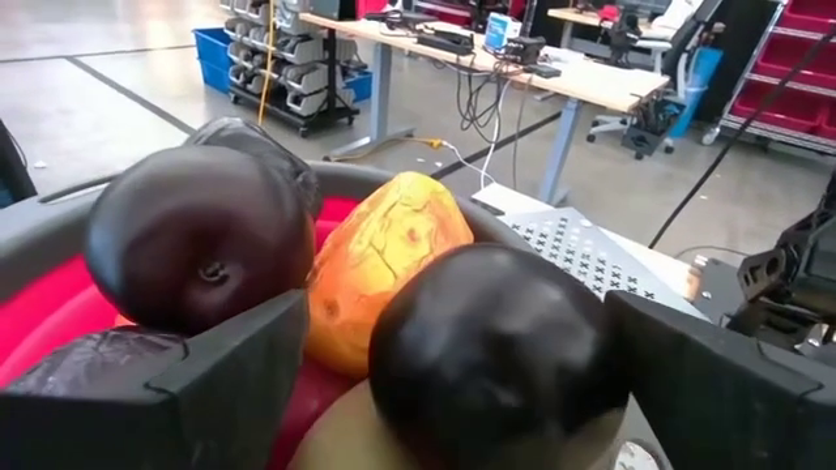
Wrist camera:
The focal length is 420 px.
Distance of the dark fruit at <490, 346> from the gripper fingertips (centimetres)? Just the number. 2.5
